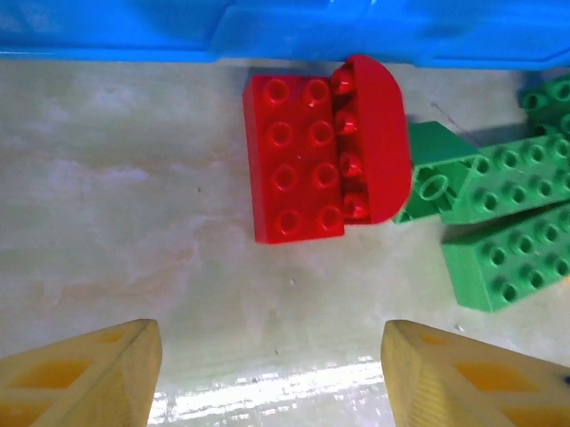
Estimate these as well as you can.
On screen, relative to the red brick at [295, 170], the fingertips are lower.
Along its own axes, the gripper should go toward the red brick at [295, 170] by 0.8 cm to the right and 1.4 cm up.
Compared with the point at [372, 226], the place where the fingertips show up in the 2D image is lower.
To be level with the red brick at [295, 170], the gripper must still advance 5.7 cm.
